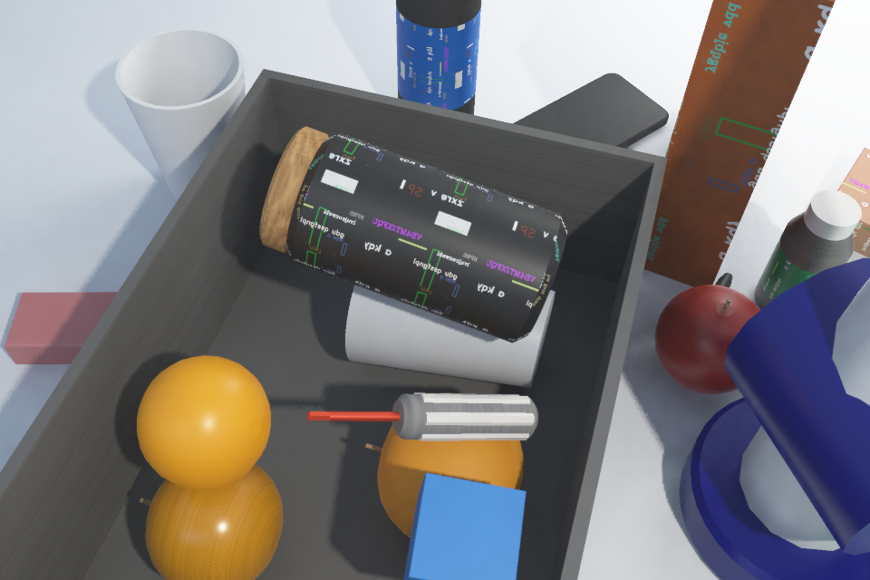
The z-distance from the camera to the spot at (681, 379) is 553 millimeters.
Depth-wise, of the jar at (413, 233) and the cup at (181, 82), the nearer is the jar.
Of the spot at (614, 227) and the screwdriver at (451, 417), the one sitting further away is the spot at (614, 227).
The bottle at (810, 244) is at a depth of 557 millimeters.
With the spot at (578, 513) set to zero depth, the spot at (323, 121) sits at 189 millimeters.
